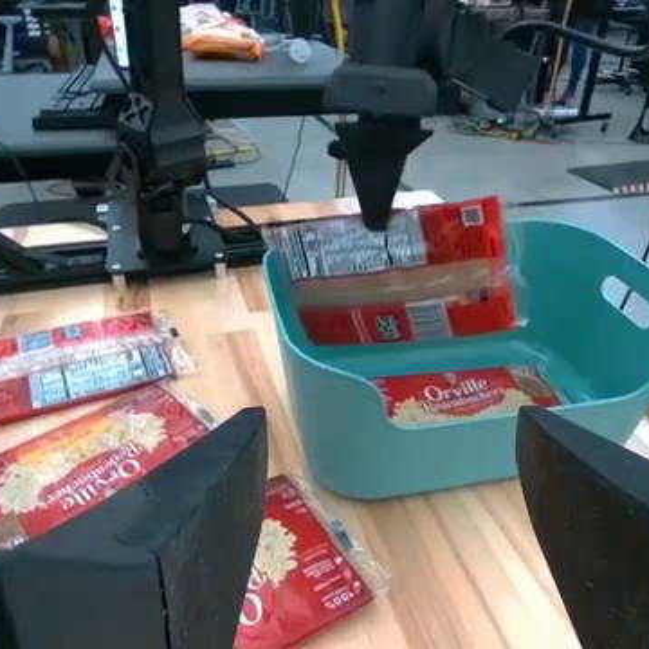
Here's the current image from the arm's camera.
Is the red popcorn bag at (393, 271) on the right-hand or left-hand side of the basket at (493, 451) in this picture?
Left
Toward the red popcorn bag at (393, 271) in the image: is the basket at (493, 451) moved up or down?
Up
